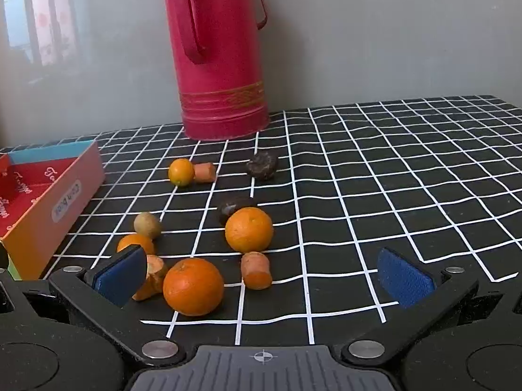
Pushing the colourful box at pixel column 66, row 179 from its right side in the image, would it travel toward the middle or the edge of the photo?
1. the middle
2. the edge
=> 2.
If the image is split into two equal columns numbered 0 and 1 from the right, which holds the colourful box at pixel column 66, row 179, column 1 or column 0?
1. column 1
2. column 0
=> 1.
